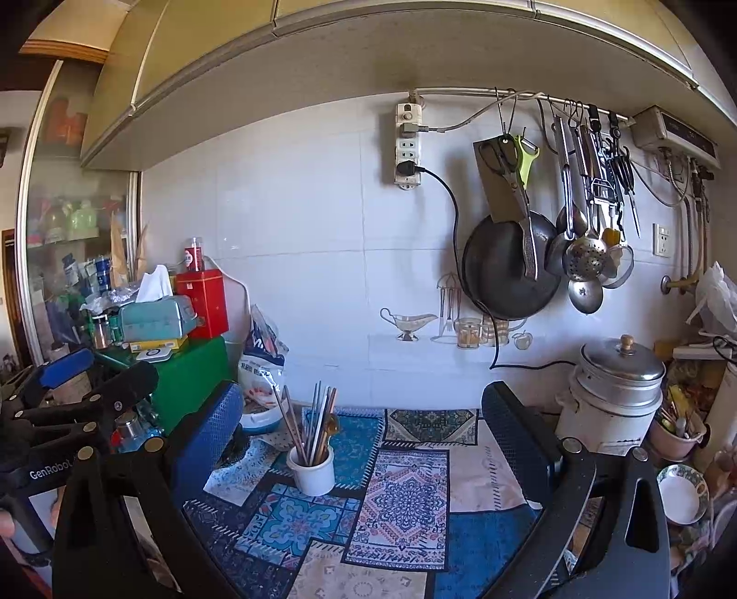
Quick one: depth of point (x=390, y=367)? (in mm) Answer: Roughly 695 millimeters.
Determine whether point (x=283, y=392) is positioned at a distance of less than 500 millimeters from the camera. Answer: No.
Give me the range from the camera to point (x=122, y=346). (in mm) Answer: Roughly 589 millimeters.
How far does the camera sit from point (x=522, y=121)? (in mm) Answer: Roughly 474 millimeters.
